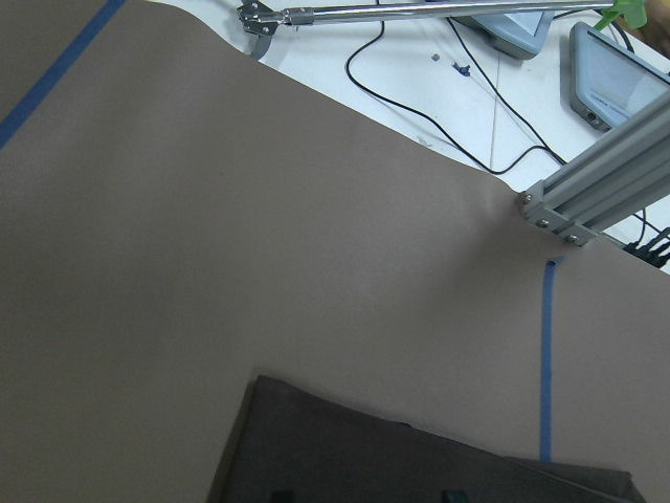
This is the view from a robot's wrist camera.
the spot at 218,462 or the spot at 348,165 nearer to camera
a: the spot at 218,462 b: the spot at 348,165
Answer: a: the spot at 218,462
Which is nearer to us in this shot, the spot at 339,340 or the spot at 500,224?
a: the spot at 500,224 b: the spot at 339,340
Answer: b: the spot at 339,340
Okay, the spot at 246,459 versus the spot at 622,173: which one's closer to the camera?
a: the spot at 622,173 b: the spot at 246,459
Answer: b: the spot at 246,459
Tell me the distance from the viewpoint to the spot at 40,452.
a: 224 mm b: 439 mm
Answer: a: 224 mm
